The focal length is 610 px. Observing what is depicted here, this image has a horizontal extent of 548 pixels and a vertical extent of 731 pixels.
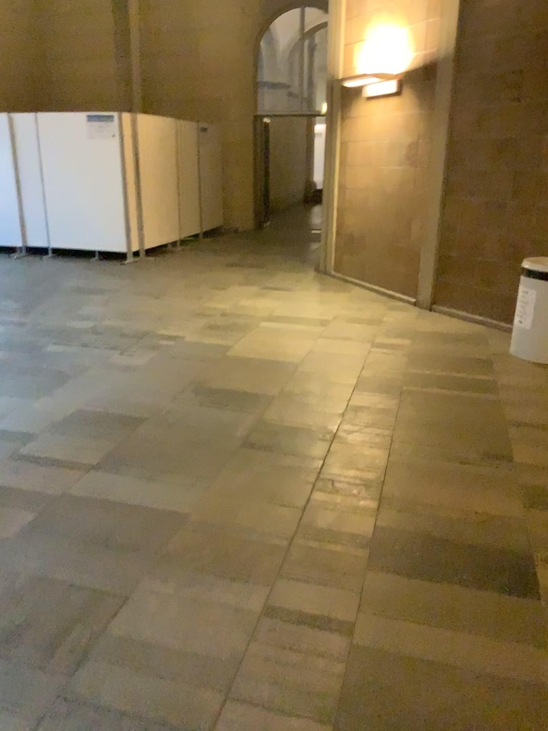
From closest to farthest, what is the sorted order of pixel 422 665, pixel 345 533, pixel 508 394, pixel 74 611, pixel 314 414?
pixel 422 665
pixel 74 611
pixel 345 533
pixel 314 414
pixel 508 394

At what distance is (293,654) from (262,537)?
1.99 ft

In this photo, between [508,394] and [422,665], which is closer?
[422,665]

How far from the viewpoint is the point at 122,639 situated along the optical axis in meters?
1.87

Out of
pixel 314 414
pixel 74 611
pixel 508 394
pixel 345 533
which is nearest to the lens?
pixel 74 611

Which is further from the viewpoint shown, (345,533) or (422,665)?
(345,533)

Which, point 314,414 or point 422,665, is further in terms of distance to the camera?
point 314,414

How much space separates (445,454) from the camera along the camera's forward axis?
309 centimetres

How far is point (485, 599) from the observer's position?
2.06 meters

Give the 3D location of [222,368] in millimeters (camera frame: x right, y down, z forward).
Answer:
(-349, 76, 4215)

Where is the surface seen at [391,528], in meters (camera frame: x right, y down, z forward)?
(0.48, 0.69, 2.46)

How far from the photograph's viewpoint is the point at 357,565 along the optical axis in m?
2.23

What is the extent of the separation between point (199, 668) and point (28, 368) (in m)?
2.89

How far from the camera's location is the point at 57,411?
11.4 ft

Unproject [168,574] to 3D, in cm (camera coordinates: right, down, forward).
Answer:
(-37, 77, 216)

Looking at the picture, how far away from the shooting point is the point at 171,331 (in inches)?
196

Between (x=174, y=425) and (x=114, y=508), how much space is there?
2.76 feet

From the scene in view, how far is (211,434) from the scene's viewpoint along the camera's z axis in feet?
10.7

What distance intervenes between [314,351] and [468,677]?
9.93ft

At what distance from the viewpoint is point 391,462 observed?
9.81 ft

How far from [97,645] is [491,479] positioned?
188 cm

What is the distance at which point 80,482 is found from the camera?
2.75 metres

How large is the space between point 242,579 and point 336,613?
36cm
